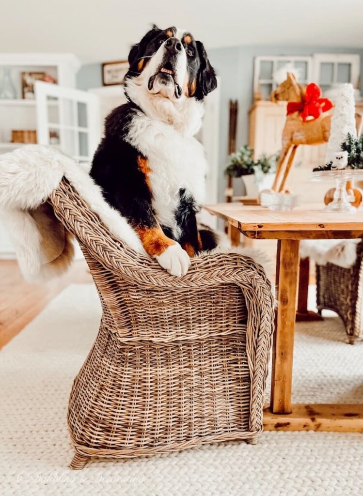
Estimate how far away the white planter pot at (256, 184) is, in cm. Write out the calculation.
Edges: (241, 179), (274, 179)
Real size ≈ 21.0 cm
Apparent size = 274 - 241 = 33 px
Focal length ≈ 370 px
Distance = focal length · real size / apparent size = 370 · 21.0 / 33 = 235.5 cm
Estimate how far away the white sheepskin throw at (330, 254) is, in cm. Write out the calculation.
Edges: (299, 253), (356, 253)
Real size ≈ 27.9 cm
Apparent size = 356 - 299 = 57 px
Distance = focal length · real size / apparent size = 370 · 27.9 / 57 = 181.1 cm
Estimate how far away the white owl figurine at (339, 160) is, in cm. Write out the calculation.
Edges: (339, 151), (339, 170)
Real size ≈ 6.5 cm
Apparent size = 170 - 151 = 19 px
Distance = focal length · real size / apparent size = 370 · 6.5 / 19 = 126.6 cm
